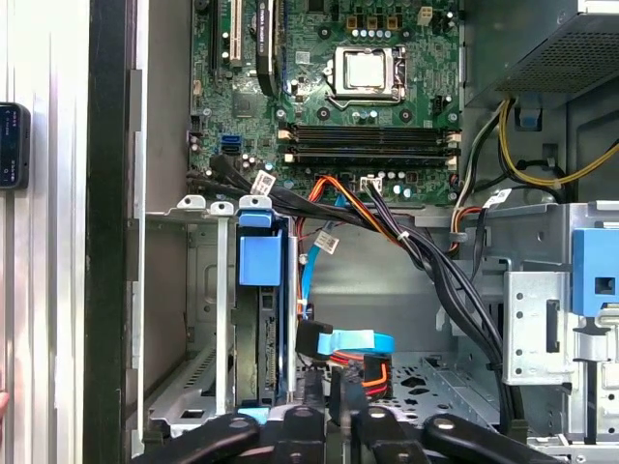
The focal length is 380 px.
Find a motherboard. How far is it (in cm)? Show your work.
Position in the image: (310, 89)
Opposite edges: (191, 102), (458, 102)
Span in pixels = 458 − 191 = 267 px
True span ≈ 24.3 cm
Depth = focal length × true span ÷ span in pixels = 380 × 24.3 ÷ 267 = 34.6 cm
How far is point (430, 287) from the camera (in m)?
0.364
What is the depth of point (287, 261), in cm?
21.6
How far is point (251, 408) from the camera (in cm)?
20.3
